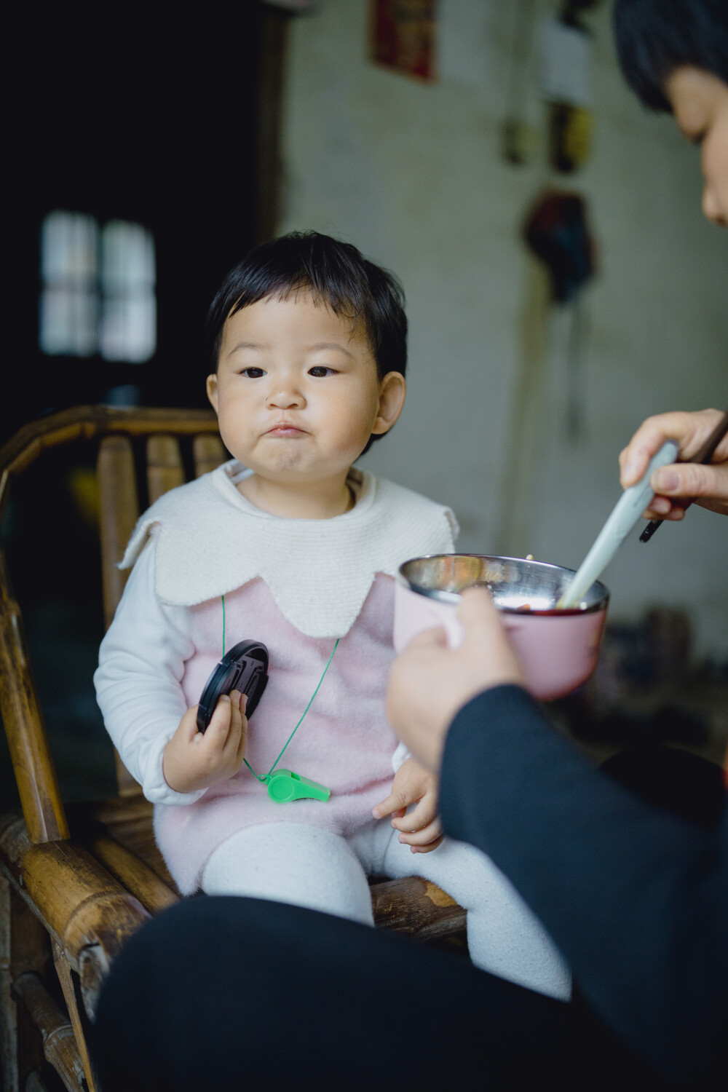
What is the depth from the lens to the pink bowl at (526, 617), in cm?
54.0
